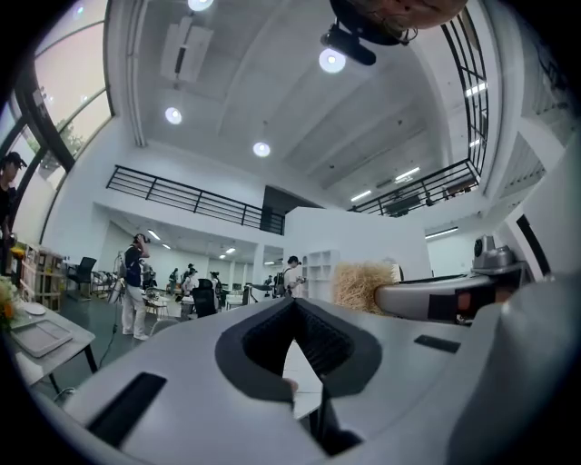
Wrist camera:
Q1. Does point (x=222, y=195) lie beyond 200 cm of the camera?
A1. Yep

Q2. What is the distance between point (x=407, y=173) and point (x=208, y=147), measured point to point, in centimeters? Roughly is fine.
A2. 830 cm

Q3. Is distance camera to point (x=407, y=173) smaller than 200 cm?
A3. Nope

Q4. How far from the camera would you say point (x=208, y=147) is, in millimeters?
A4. 3833 mm

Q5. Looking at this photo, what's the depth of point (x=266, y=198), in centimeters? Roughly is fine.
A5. 513 cm

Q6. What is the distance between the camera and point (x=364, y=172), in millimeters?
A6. 5599 mm

